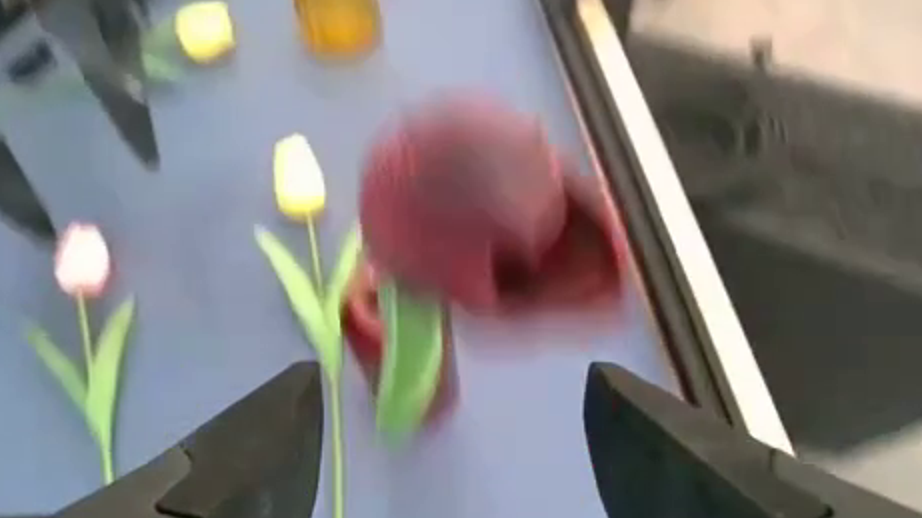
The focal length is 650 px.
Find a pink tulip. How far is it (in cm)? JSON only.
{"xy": [83, 263], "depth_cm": 43.1}
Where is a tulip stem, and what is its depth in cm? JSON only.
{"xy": [315, 251], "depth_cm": 43.9}
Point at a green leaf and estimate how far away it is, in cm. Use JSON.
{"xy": [53, 357], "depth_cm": 41.8}
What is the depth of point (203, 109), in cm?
50.9
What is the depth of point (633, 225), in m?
0.408
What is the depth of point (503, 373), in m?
0.390
